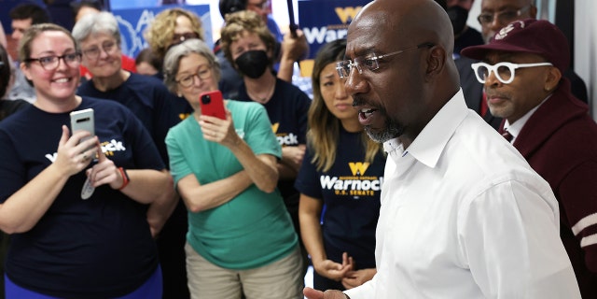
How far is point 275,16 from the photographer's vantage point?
5418 mm

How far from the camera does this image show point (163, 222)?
3299 mm

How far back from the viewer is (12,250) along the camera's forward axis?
109 inches

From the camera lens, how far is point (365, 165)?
2785mm

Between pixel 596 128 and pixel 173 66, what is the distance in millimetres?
1851

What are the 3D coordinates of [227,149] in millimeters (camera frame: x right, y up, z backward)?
(-315, -2, -3035)

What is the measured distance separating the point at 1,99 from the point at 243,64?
3.79 feet

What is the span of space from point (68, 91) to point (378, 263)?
5.38 feet

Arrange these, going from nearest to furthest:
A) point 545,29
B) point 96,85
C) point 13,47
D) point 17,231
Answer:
point 545,29, point 17,231, point 96,85, point 13,47

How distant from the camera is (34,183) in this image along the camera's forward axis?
2.57m

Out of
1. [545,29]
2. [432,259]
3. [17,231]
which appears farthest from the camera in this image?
[17,231]

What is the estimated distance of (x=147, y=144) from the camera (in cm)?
298

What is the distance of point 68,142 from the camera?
2.54m

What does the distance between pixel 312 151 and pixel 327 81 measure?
0.31 meters

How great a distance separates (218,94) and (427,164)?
167 centimetres

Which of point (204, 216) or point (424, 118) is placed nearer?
point (424, 118)

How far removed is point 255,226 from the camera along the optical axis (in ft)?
9.93

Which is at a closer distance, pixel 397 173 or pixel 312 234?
pixel 397 173

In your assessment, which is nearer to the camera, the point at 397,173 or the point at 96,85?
the point at 397,173

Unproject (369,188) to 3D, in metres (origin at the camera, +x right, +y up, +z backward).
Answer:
(0.29, -0.15, -2.75)

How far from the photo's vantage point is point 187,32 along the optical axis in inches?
154

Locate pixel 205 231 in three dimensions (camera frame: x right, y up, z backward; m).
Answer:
(-0.42, -0.37, -3.09)

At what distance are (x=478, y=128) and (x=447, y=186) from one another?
146 mm
